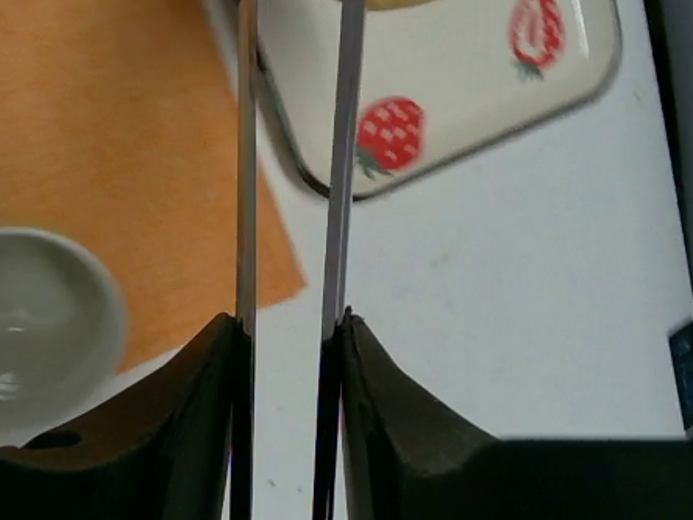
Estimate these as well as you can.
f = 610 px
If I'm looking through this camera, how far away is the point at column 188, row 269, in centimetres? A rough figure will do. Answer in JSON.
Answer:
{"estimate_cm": 34}
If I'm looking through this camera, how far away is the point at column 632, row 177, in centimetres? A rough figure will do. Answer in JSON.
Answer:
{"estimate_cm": 50}
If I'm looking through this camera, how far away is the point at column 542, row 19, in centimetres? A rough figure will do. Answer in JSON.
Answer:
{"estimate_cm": 43}
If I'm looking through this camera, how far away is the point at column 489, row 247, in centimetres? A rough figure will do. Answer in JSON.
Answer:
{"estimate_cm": 45}
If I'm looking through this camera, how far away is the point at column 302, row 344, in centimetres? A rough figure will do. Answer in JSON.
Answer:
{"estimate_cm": 39}
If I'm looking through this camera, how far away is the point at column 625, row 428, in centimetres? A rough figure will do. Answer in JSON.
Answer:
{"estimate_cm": 54}
